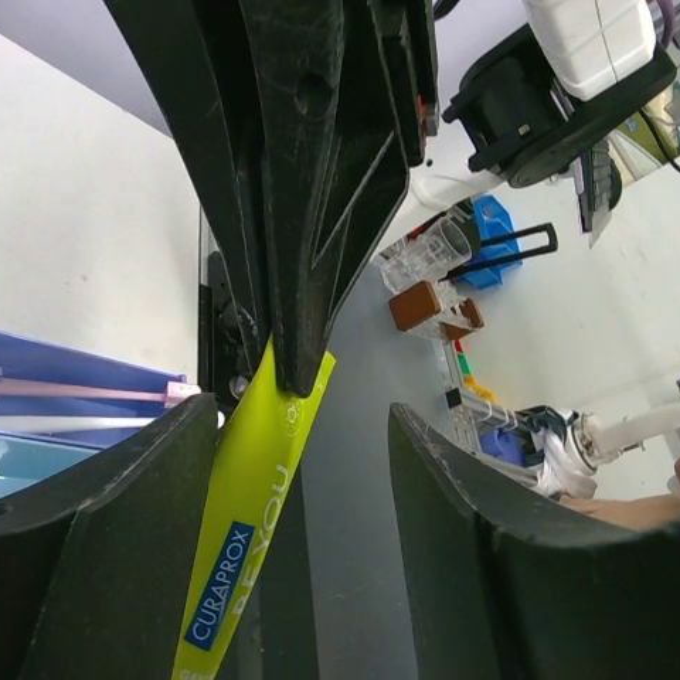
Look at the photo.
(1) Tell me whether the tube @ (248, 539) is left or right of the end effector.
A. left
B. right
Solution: A
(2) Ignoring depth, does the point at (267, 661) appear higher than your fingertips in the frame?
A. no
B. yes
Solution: A
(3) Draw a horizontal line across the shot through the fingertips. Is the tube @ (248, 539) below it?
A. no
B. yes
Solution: B
